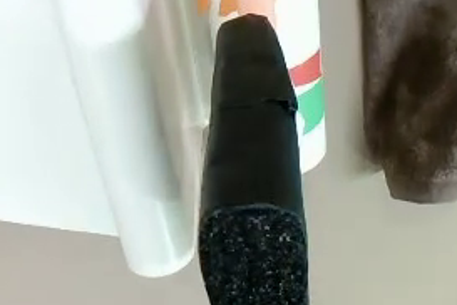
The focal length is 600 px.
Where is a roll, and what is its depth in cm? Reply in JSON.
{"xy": [101, 14], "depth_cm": 15.9}
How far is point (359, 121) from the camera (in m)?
0.384
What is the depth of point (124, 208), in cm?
19.8
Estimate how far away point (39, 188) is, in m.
0.226
